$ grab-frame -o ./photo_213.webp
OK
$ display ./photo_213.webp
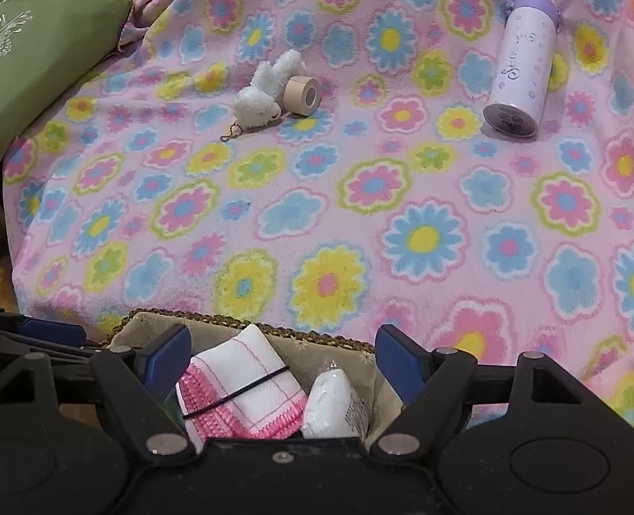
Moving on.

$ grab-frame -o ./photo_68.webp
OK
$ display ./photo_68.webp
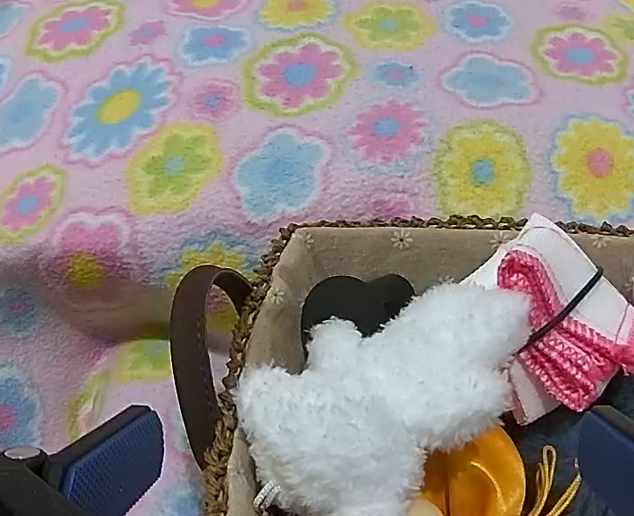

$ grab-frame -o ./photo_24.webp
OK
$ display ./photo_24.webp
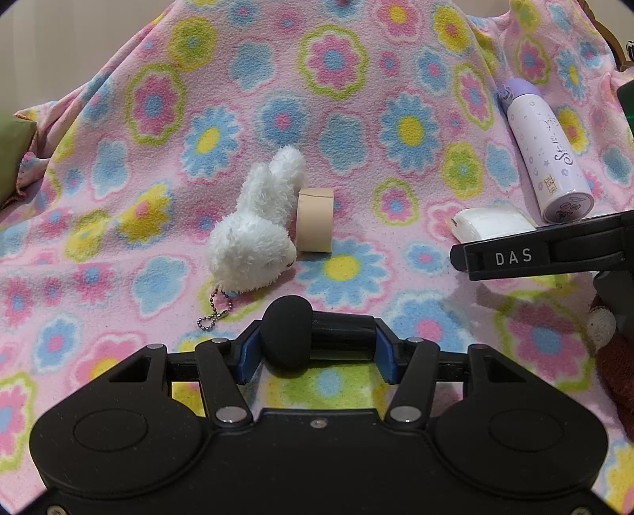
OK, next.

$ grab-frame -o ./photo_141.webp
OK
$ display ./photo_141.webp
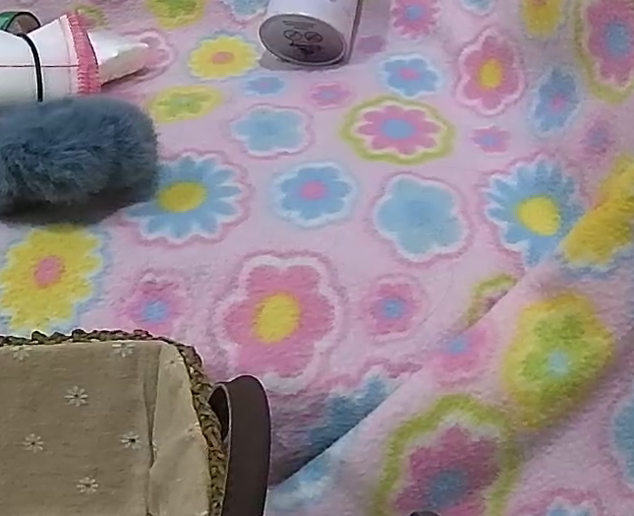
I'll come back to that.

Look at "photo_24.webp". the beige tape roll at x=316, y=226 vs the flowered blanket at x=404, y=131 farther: The flowered blanket
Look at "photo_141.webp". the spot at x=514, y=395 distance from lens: 0.30 m
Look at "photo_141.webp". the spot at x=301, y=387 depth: 0.31 m
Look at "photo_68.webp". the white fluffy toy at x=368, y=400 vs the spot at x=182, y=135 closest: The white fluffy toy at x=368, y=400
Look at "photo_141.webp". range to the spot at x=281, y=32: 0.50 m
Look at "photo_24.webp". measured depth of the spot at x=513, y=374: 0.07 m
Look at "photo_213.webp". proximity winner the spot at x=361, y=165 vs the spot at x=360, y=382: The spot at x=360, y=382
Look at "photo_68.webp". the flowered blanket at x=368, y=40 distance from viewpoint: 0.41 m
